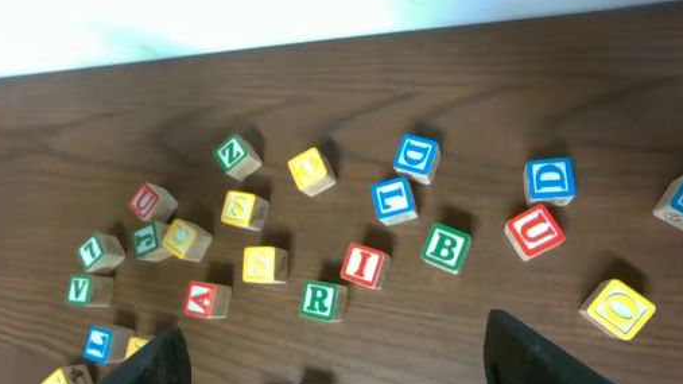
**Question:** Compared with the yellow block seen at (x=620, y=309), which side edge of the frame is the green block seen at (x=446, y=244) closer to, left or right?
**Answer:** left

**Question:** For an observer opposite the camera and looking at it, does the green block seen at (x=446, y=244) appear to the right of the yellow block seen at (x=620, y=309)?
**Answer:** yes

